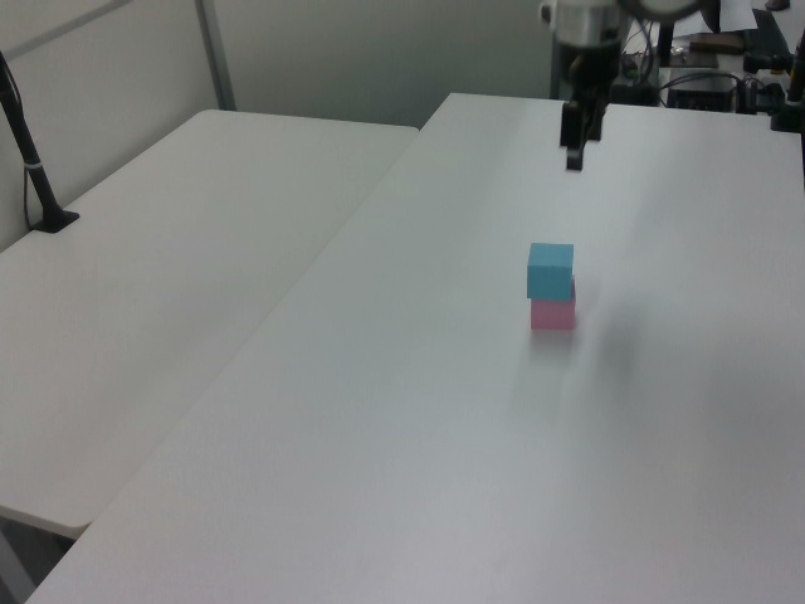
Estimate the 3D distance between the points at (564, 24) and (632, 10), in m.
0.122
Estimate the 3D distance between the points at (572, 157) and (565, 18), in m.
0.178
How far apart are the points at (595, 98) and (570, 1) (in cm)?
13.6
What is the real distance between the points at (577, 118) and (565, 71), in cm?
6.6
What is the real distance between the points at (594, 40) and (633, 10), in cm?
10.3
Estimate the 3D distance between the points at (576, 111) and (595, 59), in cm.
6.5
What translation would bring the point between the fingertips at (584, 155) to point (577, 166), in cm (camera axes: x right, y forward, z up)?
-1.9, -4.5, -2.4
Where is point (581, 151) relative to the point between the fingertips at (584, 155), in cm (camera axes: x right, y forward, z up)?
-1.7, -5.7, -0.6
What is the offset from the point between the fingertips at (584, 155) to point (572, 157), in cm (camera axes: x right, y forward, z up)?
-2.8, -5.4, -1.4
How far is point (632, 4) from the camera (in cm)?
81.4
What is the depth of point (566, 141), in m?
0.990
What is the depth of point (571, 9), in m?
0.912
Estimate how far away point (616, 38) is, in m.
0.928
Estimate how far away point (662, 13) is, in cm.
80.1
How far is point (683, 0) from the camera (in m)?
0.785
